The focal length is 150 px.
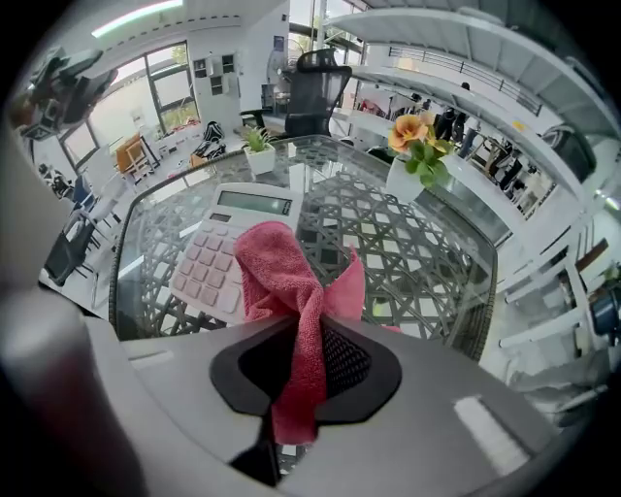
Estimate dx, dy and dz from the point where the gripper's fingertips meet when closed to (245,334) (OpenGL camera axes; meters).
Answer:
(-0.028, 0.005, 0.040)

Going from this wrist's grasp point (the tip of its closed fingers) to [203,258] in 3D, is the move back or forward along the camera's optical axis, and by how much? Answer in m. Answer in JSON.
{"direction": "forward", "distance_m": 0.026}

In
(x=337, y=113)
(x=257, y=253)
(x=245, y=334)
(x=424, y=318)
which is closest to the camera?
(x=245, y=334)

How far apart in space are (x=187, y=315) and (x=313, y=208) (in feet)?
0.744

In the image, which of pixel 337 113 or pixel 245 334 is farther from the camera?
pixel 337 113

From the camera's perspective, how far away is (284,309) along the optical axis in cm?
10.6

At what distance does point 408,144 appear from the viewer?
154 mm

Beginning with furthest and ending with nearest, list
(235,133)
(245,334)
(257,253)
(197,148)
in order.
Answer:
1. (235,133)
2. (197,148)
3. (257,253)
4. (245,334)

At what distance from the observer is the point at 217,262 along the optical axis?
0.132 m

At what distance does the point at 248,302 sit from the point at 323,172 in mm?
299

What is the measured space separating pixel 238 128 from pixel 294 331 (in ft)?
14.113

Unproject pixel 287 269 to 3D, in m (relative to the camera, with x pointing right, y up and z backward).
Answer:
(-0.019, -0.020, -0.113)

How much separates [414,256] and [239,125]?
14.377 feet

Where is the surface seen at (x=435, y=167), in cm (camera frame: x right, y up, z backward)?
(17.3, 10.7, -15.5)

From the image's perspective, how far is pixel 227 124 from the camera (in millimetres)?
2612

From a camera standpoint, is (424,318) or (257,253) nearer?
(257,253)

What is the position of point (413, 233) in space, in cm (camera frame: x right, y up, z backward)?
(16.8, 1.7, -21.2)

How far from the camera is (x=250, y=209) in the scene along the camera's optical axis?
0.160m

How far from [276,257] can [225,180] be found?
0.272 metres

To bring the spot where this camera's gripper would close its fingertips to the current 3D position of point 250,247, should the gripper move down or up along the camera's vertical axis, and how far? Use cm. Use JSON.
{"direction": "up", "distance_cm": 5.0}

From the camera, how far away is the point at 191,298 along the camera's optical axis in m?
0.114

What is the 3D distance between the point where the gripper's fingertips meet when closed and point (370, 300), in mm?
84

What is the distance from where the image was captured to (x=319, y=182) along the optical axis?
285 mm

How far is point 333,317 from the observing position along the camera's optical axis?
0.090m

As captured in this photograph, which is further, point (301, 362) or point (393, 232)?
point (393, 232)

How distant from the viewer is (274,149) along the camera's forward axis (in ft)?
0.797

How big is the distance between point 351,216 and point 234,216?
6.68 inches
